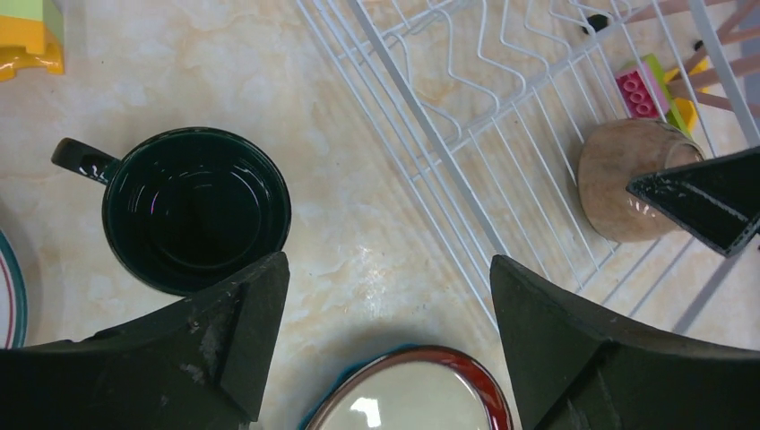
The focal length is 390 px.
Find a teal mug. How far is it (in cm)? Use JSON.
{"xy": [196, 197], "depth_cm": 26.7}
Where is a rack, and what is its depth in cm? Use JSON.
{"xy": [479, 76], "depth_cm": 37.6}
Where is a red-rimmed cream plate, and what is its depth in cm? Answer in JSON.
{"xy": [12, 281], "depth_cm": 21.5}
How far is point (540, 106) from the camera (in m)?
0.405
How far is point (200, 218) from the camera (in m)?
0.267
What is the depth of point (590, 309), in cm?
9.1
